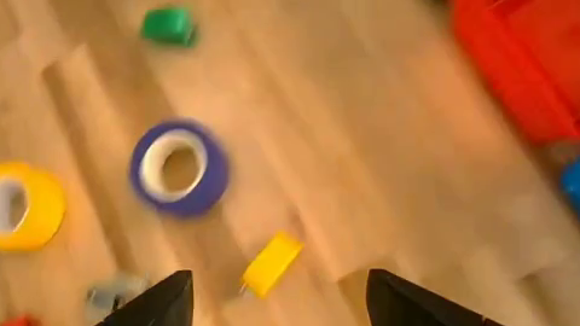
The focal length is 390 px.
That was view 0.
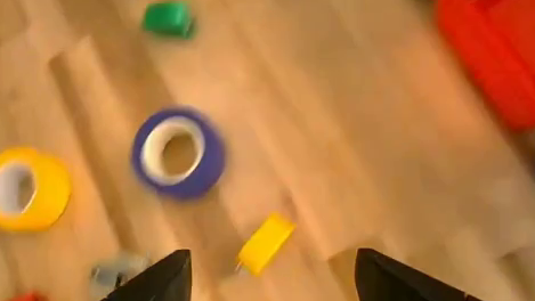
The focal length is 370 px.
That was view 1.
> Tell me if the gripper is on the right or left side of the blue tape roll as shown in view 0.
Right
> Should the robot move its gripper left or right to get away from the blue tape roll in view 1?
Right
